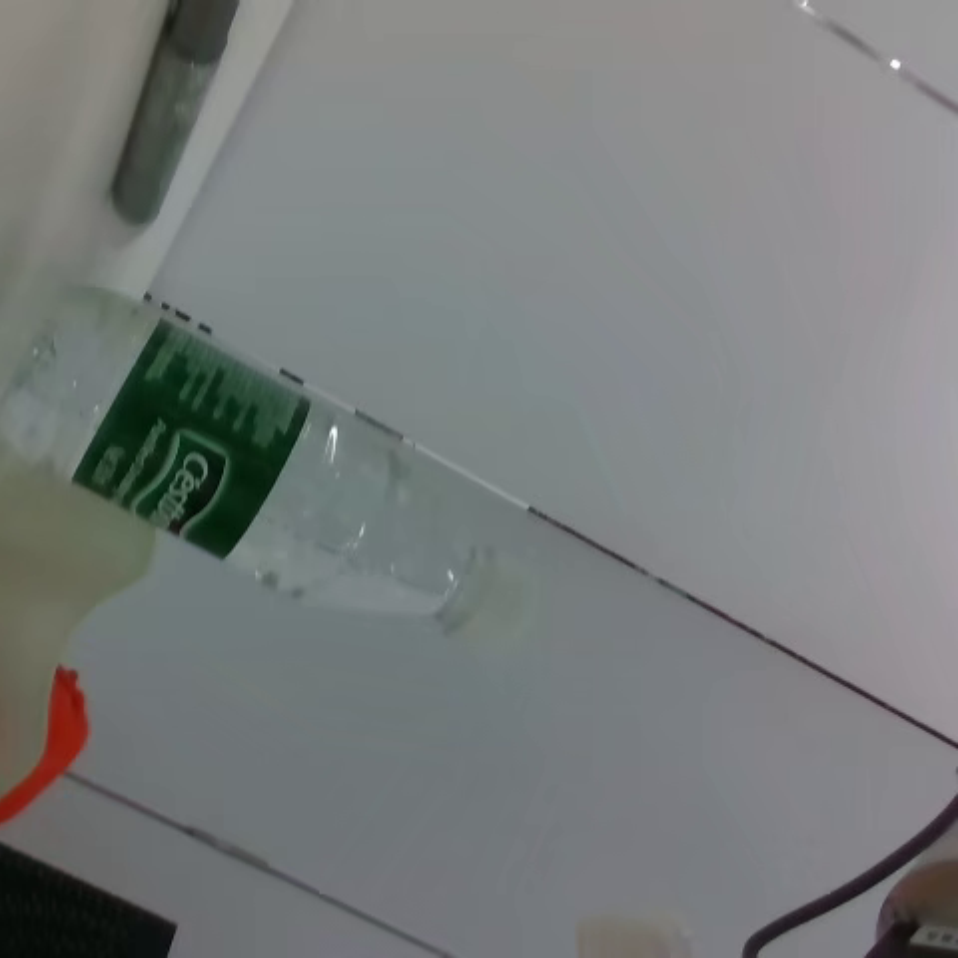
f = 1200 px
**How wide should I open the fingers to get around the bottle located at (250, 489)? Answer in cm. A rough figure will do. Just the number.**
6

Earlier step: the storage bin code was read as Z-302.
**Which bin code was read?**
The bin code was Z-302.

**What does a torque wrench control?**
How tightly a fastener is turned

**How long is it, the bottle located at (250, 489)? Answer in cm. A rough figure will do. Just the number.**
17

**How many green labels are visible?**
Just one

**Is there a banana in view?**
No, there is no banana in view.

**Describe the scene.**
A clear plastic bottle with a green label lies at an angle across a pale grey surface with dark seams. A dark grey, rounded tube-like object is at the upper left, and a pale shape with a bright red-orange piece is at the left edge. A dark cable curves in at the lower right.

